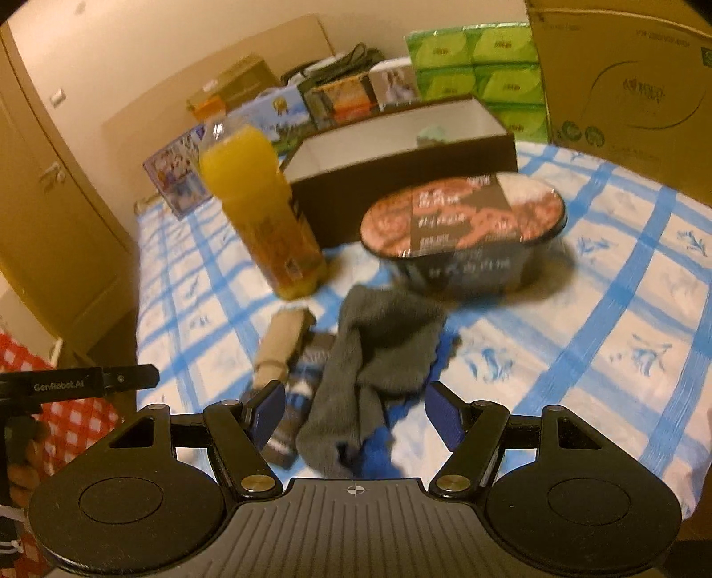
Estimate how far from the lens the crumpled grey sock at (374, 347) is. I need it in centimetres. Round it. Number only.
30
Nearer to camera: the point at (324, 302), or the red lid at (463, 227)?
red lid at (463, 227)
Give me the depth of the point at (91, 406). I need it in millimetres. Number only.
601
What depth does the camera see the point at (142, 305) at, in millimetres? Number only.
611
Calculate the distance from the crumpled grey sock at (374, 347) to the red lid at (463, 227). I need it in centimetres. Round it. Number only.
14
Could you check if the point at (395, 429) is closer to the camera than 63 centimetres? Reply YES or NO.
YES
